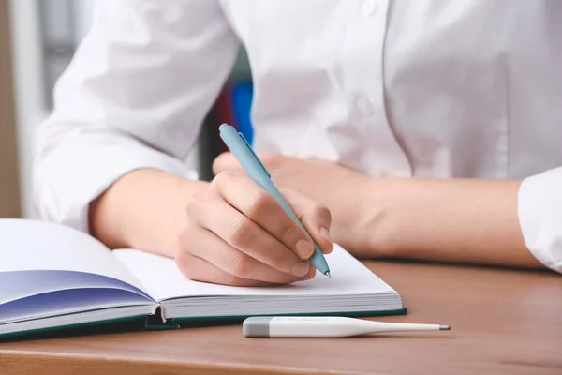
Prompt: How long is the pen clip at 254,154 please? Reply in plain English.
Response: Lengthwise, the pen clip at 254,154 comes in at around 0.037 m.

Prompt: Depth estimate for the teal pen at 265,182, please. Reply in plain English.
Response: The teal pen at 265,182 sits 0.742 m from the camera.

Prompt: I'd like the distance from the camera to the pen clip at 254,154. Reply in plain English.
Response: In this image, the depth of the pen clip at 254,154 is roughly 0.747 m.

Prompt: Straight-line distance, the teal pen at 265,182 to the pen clip at 254,154? Reply in plain English.
Response: The Euclidean distance from the teal pen at 265,182 to the pen clip at 254,154 measures 0.021 m.

